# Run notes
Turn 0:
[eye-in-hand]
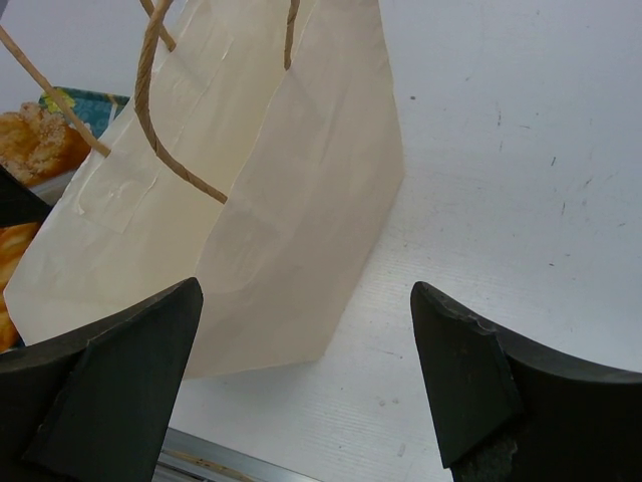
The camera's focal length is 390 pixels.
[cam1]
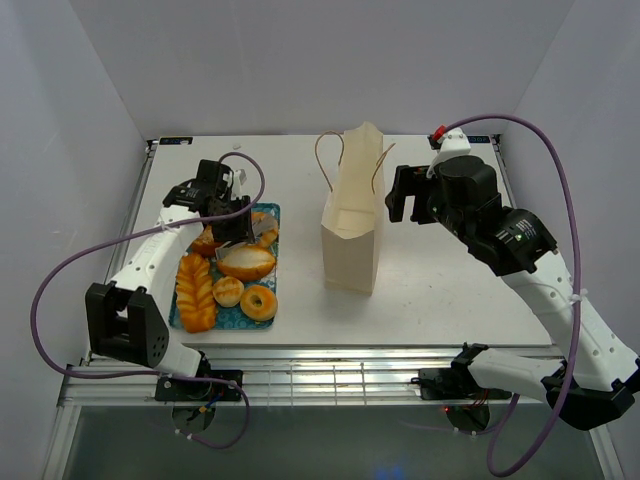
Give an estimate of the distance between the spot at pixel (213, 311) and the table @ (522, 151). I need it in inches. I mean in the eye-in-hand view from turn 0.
around 17.2 inches

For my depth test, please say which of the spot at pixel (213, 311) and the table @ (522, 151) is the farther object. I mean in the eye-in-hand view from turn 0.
the table @ (522, 151)

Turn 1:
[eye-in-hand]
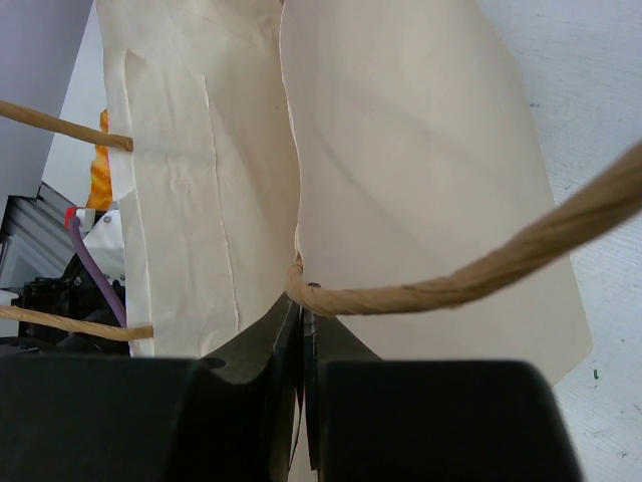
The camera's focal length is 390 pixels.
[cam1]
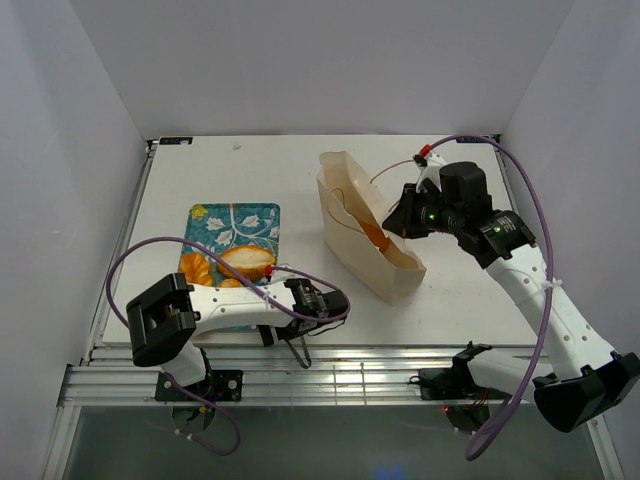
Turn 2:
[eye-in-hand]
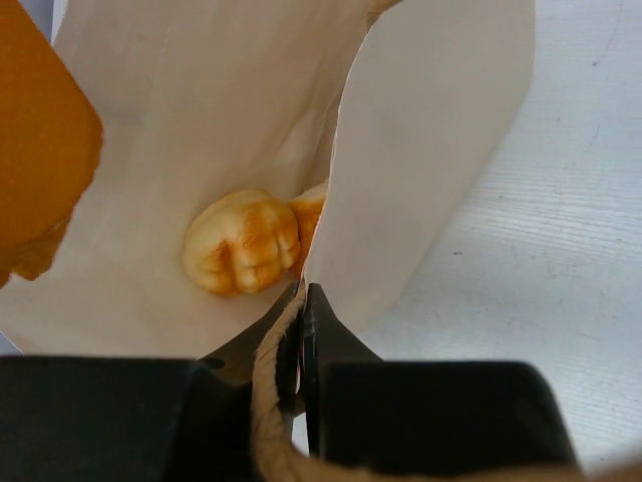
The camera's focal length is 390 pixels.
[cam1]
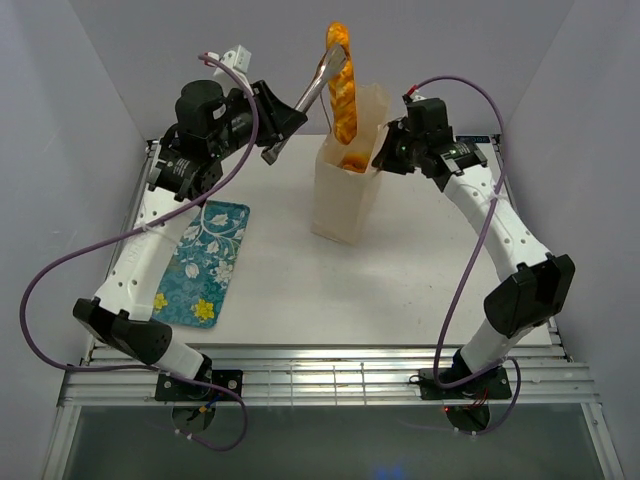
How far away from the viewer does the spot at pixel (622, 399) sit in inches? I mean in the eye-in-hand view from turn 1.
around 12.4 inches

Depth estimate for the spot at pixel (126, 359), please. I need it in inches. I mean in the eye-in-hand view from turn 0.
around 3.7 inches

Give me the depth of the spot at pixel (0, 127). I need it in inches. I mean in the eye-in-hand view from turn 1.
around 26.0 inches

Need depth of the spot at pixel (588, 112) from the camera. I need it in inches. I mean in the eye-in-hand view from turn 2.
around 13.1 inches

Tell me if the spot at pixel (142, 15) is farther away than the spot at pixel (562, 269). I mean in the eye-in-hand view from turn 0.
yes

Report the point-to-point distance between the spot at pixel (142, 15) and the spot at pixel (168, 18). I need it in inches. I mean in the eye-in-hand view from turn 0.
around 1.7 inches

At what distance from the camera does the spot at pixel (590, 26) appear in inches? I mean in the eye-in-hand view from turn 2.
around 13.0 inches

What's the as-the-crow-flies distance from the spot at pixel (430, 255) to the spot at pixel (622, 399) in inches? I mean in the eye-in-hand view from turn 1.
around 7.6 inches

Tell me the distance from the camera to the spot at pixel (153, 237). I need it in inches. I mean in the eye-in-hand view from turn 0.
around 10.4 inches

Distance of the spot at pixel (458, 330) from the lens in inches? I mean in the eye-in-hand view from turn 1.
around 12.5 inches

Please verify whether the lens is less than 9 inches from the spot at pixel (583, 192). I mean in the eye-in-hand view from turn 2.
no

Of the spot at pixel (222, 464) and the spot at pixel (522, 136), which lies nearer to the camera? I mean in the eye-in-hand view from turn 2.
the spot at pixel (222, 464)

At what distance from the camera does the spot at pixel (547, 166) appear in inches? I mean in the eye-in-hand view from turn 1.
around 13.4 inches

